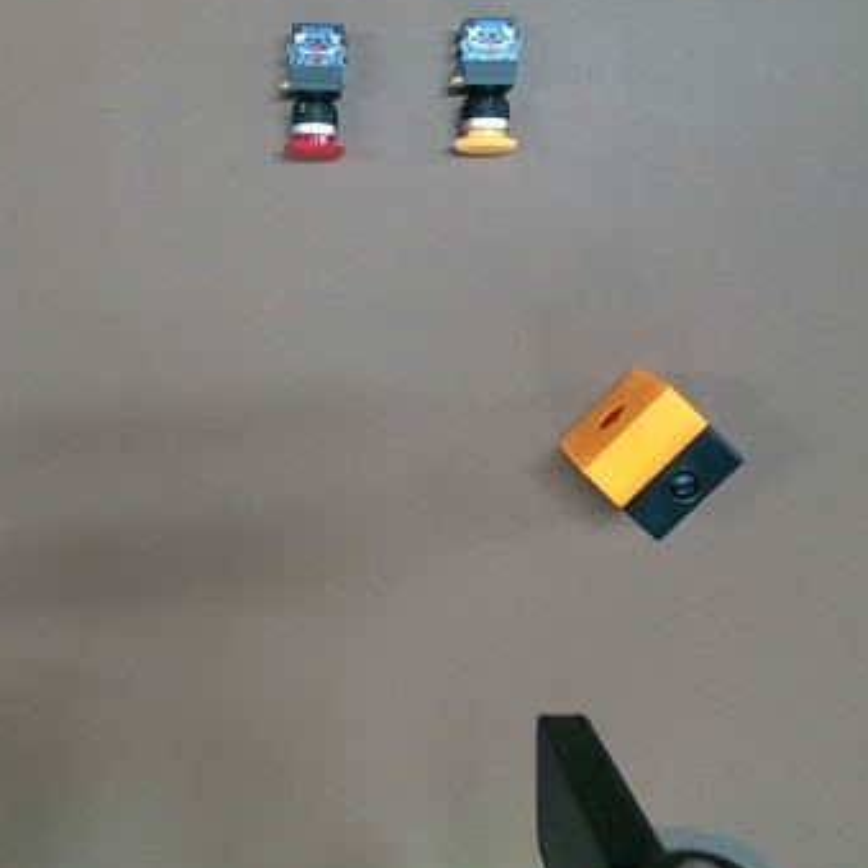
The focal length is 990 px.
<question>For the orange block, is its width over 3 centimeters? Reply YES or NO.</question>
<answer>YES</answer>
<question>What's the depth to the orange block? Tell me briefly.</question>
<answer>58.2 centimeters from the camera.</answer>
